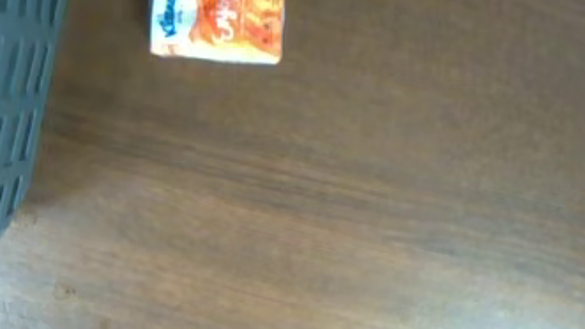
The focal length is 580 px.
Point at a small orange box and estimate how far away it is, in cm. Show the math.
Position in the image: (218, 15)
Edge pixels: (151, 9), (284, 16)
Size in the image = √((284 - 151)² + (16 - 9)²) = 133 px
Real size ≈ 7.5 cm
Depth = focal length × real size / size in the image = 580 × 7.5 / 133 = 32.7 cm
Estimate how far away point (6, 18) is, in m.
0.24
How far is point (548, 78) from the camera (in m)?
0.38
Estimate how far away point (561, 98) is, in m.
0.38
